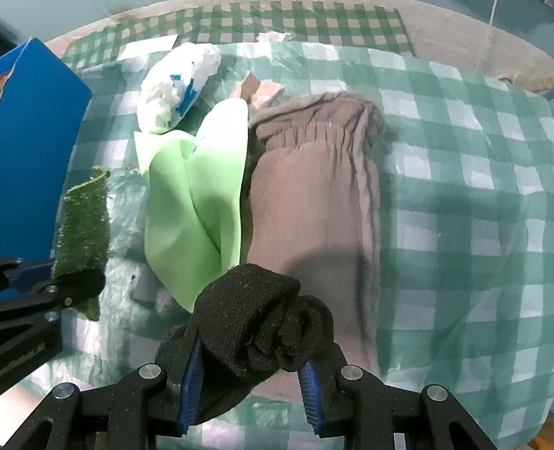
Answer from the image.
The point at <241, 286> sits 10 cm from the camera.
Looking at the point at <329, 220> and the point at <444, 37>, the one further back is the point at <444, 37>.
From the viewpoint of this photo, the point at <284, 413> is 19 cm away.
For the point at <224, 297> versus the point at <97, 354>, closer to the camera is the point at <224, 297>.
In this image, the depth of the point at <463, 383> is roughly 18 cm.
